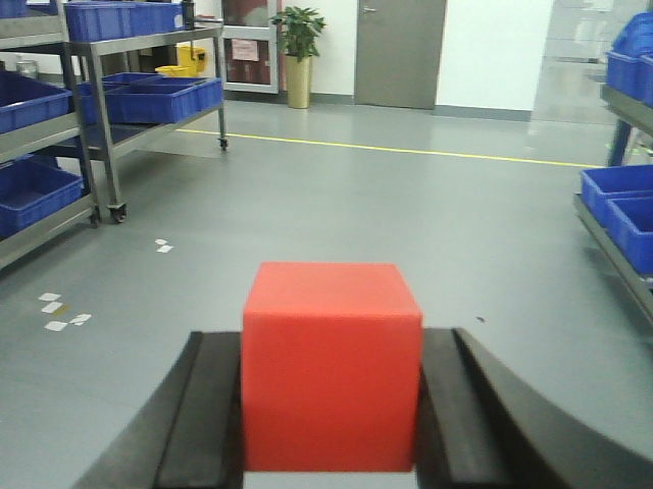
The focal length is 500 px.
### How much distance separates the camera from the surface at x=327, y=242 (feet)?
7.9

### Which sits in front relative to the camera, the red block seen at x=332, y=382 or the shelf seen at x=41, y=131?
red block

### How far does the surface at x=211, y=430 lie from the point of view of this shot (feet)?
0.3

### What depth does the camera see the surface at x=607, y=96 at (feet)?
7.0

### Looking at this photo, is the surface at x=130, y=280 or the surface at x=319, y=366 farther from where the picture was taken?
surface at x=130, y=280

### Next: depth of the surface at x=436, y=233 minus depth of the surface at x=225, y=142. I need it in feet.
-4.5

